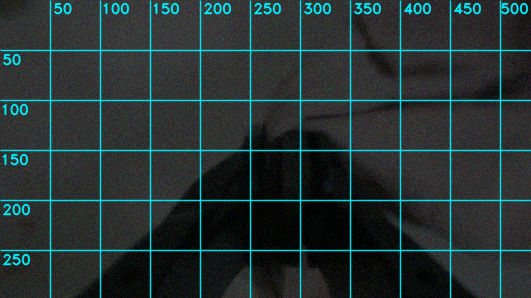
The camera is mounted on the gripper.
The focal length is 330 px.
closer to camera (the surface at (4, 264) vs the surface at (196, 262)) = The surface at (196, 262).
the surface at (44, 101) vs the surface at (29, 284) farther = The surface at (44, 101).
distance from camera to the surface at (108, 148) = 33 centimeters.
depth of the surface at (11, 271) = 31 centimeters.
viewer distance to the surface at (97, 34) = 37 centimeters.
